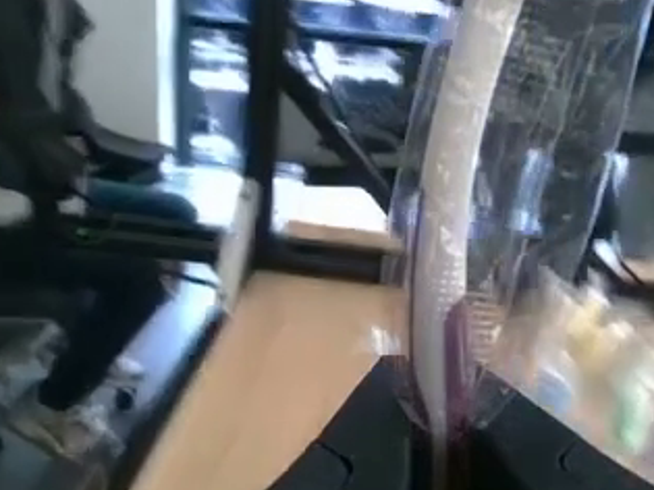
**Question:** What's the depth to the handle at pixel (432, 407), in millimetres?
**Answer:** 83

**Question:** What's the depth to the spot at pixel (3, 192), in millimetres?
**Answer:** 1095

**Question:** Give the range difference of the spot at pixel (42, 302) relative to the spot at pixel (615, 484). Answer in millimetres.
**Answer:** 1277

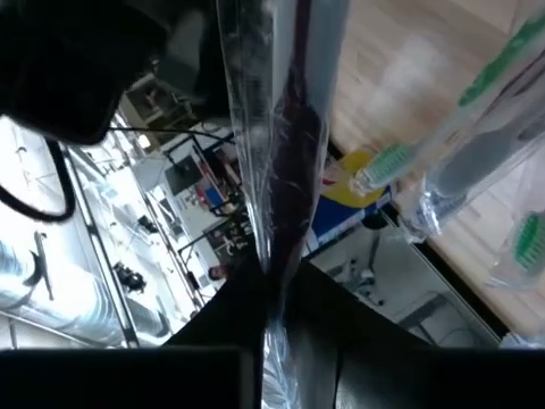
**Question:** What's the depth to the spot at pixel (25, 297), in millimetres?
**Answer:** 2556

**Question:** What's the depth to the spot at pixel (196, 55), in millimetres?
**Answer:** 171

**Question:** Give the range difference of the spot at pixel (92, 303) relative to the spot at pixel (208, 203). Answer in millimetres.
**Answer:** -739

